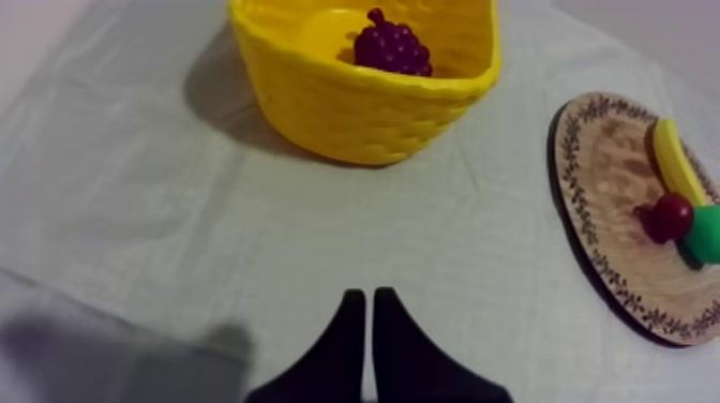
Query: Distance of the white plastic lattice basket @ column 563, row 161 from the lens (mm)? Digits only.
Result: No white plastic lattice basket in view
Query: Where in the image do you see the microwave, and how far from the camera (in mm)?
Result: Can't see any microwave
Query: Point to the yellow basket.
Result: column 364, row 106
